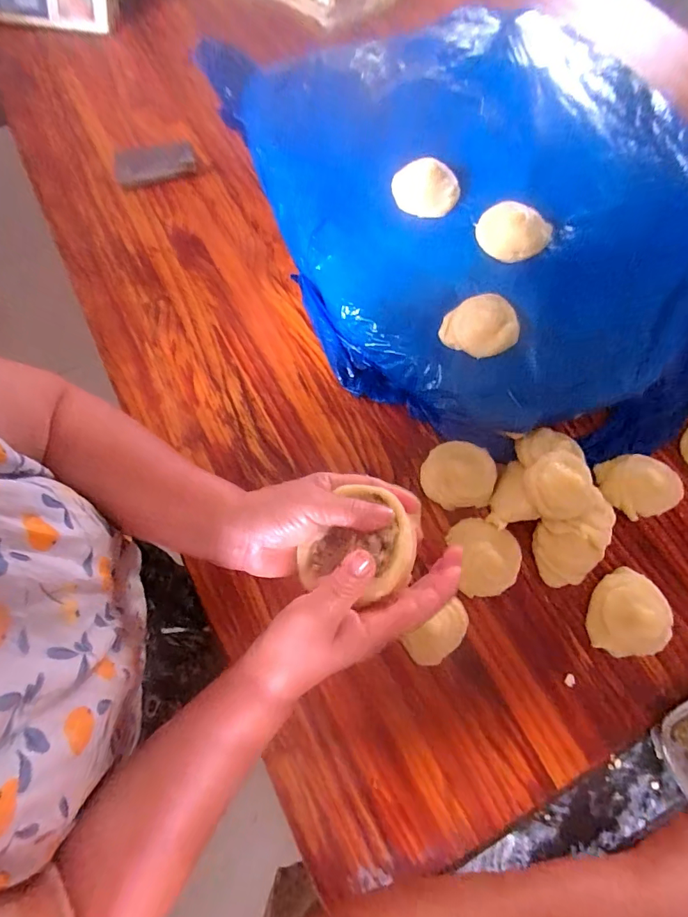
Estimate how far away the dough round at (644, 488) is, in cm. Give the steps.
Edge pixels: (598, 488), (684, 488)
Real size ≈ 10.5 cm
Size in the image = 684 - 598 = 86 px
Focal length ≈ 420 px
Depth = focal length * real size / size in the image = 420 * 10.5 / 86 = 51.3 cm
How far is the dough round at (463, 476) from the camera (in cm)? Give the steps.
Edge pixels: (419, 474), (498, 474)
Real size ≈ 9.9 cm
Size in the image = 498 - 419 = 79 px
Depth = focal length * real size / size in the image = 420 * 9.9 / 79 = 52.6 cm
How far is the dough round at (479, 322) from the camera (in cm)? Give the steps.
Edge pixels: (438, 329), (520, 329)
Real size ≈ 9.5 cm
Size in the image = 520 - 438 = 82 px
Depth = focal length * real size / size in the image = 420 * 9.5 / 82 = 48.7 cm
